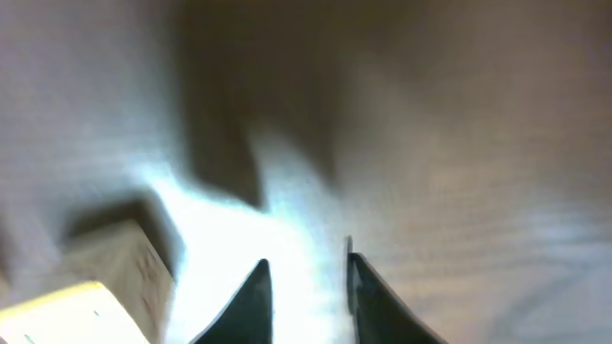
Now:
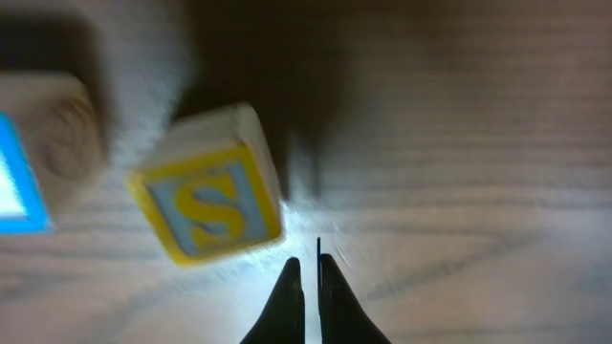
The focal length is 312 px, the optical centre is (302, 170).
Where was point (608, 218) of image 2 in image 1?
[493, 279]
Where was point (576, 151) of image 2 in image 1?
[445, 230]
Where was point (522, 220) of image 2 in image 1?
[415, 290]
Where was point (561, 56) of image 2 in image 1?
[408, 161]
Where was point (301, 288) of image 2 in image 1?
on the gripper
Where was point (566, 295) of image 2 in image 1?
out of view
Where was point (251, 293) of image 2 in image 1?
out of view
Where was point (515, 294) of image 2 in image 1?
out of view
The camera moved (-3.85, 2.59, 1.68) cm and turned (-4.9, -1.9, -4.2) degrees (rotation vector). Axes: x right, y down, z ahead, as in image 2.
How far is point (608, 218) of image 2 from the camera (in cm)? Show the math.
Match in image 1: (493, 279)
Lens distortion: small
Corrected for the turn = (493, 279) rotated by (4.9, 1.9, 4.2) degrees = (494, 266)
Disparity in x = 494 - 608 = -114 px
Pixels from centre = 494 - 302 = 192 px
Depth = (focal length * move right - pixels from centre * move ahead) / disparity = (312 * (-3.85) - 192 * 1.68) / (-114) = (-1201.2 - 322.56) / (-114) = -1523.76 / (-114) = 13.4 cm
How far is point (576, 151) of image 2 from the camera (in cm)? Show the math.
Match in image 1: (445, 230)
Lens distortion: small
Corrected for the turn = (445, 230) rotated by (4.9, 1.9, 4.2) degrees = (452, 214)
Disparity in x = 452 - 576 = -124 px
Pixels from centre = 452 - 302 = 150 px
Depth = (focal length * move right - pixels from centre * move ahead) / disparity = (312 * (-3.85) - 150 * 1.68) / (-124) = (-1201.2 - 252) / (-124) = -1453.2 / (-124) = 11.7 cm
